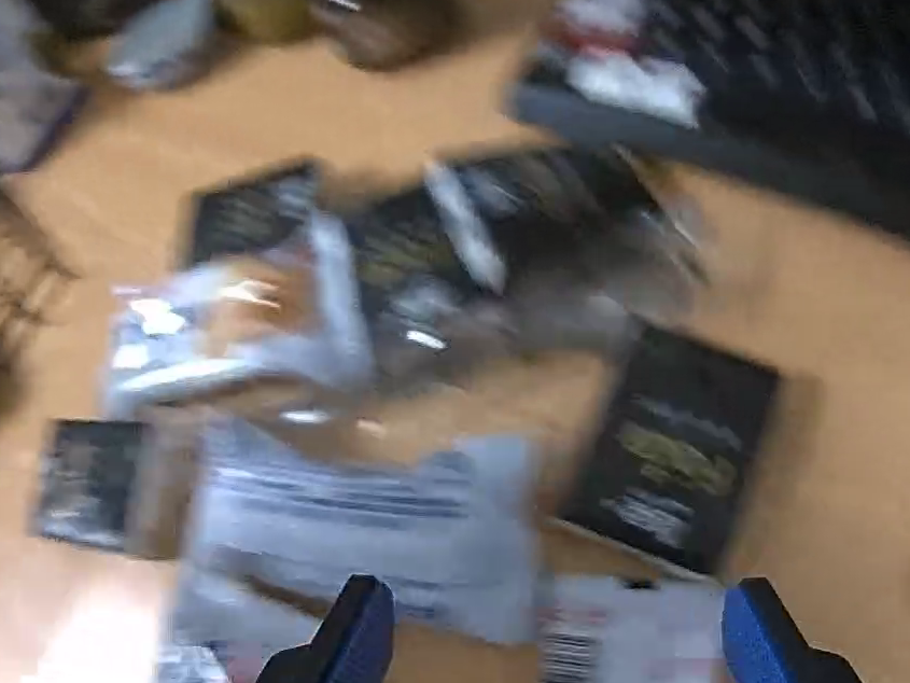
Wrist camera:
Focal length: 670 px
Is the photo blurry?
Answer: Yes, the photo is blurry.
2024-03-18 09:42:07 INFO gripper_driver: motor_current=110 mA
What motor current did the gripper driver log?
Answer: The gripper driver logged a motor current of 110 mA.
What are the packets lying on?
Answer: The packets are lying on a wooden-looking tabletop.
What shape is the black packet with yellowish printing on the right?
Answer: It is rectangular.
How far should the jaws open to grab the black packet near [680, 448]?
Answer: 4.4 cm
